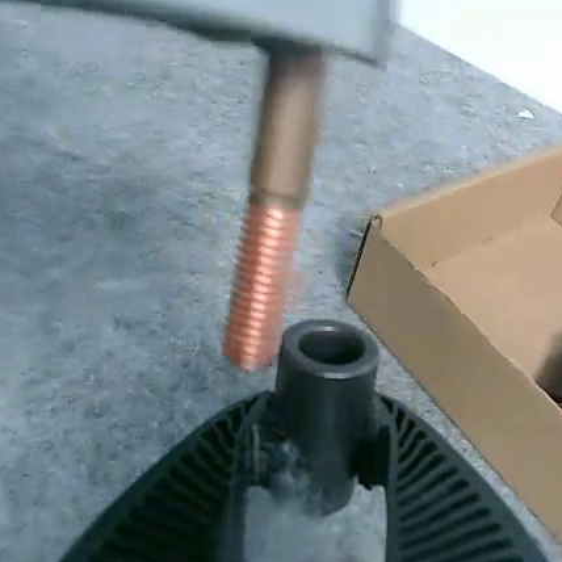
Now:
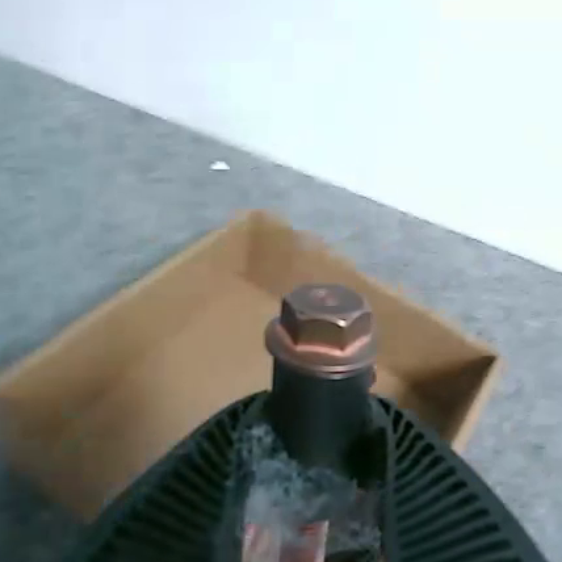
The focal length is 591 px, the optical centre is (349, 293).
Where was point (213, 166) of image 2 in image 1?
[519, 112]
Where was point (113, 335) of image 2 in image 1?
[450, 216]
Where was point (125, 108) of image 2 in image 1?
[442, 51]
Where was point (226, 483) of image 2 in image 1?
on the gripper
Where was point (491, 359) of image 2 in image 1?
out of view
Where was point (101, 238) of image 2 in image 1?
[419, 150]
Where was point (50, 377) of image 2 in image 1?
[403, 231]
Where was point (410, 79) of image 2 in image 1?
out of view
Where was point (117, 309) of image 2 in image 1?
[465, 189]
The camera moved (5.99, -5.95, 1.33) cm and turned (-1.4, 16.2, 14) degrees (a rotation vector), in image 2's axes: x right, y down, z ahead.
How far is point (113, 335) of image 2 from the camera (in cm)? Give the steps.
Match in image 1: (450, 216)
Lens distortion: small
Without the rotation = (450, 216) rotated by (1.4, -16.2, -14) degrees = (260, 200)
Shift in x = 260 − 113 = 147 px
Pixels from centre = 260 − 349 = -89 px
Depth = (focal length × move right − pixels from centre × move ahead) / shift = (591 × 5.99 − (-89) × 1.33) / 147 = (3540.09 − (-118.37)) / 147 = 3658.46 / 147 = 24.9 cm
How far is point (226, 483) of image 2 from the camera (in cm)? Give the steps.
Match in image 1: it moves with the camera, so can't triangulate
Depth by eye ≈ 9.6 cm
